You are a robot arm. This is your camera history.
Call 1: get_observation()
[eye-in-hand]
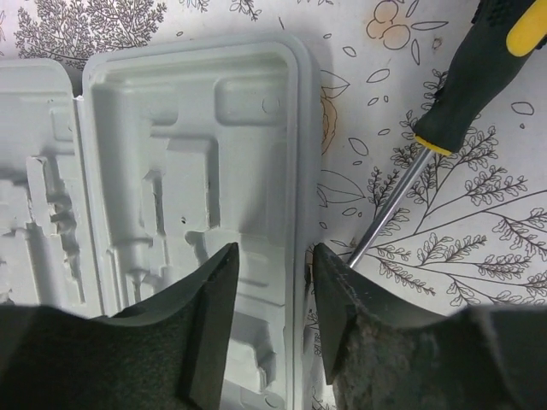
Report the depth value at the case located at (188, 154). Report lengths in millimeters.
around 147 millimeters
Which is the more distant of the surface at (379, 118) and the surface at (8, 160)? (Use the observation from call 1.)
the surface at (8, 160)
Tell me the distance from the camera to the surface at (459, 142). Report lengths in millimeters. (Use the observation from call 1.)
around 111 millimeters
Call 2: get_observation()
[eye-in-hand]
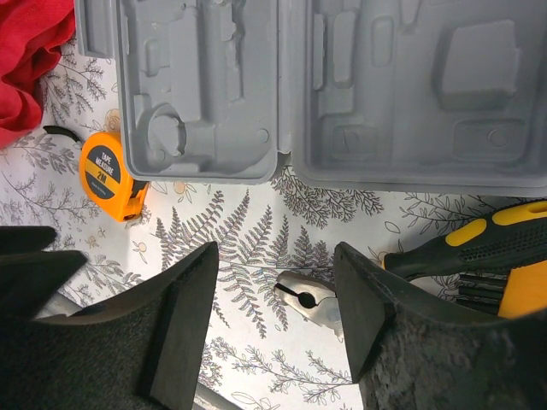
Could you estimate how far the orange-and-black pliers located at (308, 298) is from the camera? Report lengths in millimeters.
around 192 millimeters
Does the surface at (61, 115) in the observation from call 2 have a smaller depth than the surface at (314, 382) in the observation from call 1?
nope
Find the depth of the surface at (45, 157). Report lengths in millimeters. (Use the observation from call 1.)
around 197 millimeters
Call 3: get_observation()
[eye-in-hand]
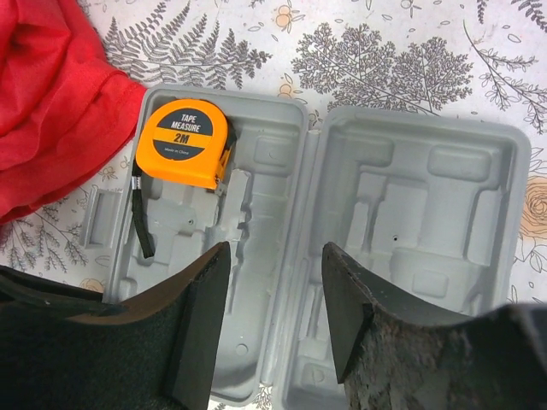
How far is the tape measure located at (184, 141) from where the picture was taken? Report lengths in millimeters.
around 214 millimeters
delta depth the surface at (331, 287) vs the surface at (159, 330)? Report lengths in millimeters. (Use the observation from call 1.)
around 42 millimeters
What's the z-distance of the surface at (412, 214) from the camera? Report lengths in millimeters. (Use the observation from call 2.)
around 176 millimeters
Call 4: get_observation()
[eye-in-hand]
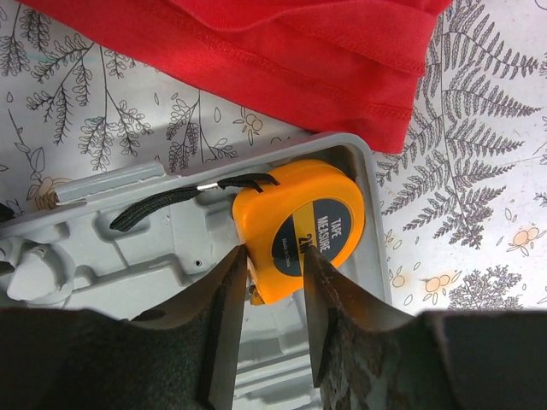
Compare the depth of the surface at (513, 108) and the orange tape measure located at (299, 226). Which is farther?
the surface at (513, 108)
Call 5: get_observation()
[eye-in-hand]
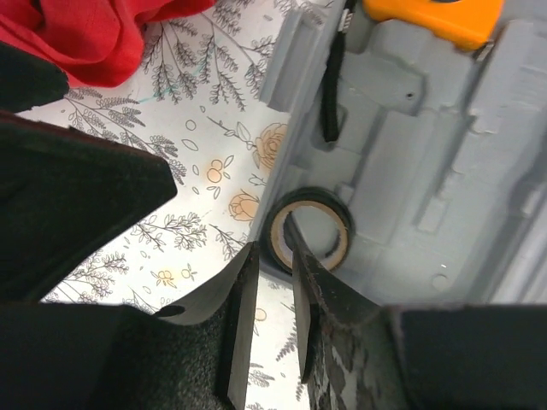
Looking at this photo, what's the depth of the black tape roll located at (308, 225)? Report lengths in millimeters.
around 178 millimeters
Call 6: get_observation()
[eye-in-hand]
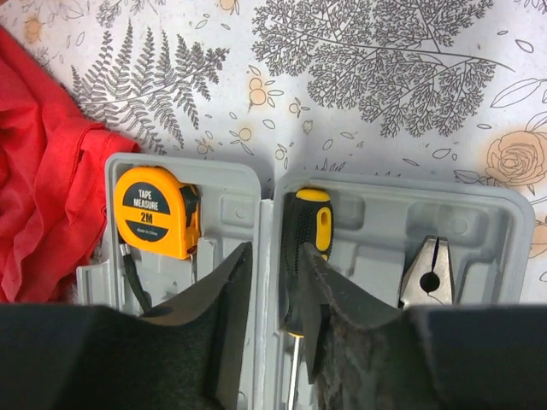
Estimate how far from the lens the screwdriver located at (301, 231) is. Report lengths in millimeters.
around 177 millimeters
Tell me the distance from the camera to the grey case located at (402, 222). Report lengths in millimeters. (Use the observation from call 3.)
around 220 millimeters
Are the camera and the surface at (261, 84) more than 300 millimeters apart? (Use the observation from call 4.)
nope
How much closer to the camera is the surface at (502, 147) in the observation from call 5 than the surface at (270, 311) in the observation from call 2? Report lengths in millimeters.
73 millimeters
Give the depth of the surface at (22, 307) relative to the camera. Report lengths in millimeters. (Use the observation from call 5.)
around 35 millimeters
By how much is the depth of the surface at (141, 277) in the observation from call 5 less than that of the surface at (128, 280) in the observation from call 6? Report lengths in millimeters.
39 millimeters
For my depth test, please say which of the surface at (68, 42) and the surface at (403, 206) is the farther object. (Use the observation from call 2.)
the surface at (68, 42)
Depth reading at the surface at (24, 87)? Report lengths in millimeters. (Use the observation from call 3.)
around 255 millimeters
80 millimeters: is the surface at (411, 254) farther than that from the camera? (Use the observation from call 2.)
yep
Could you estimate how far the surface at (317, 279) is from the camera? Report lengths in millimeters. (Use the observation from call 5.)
around 98 millimeters
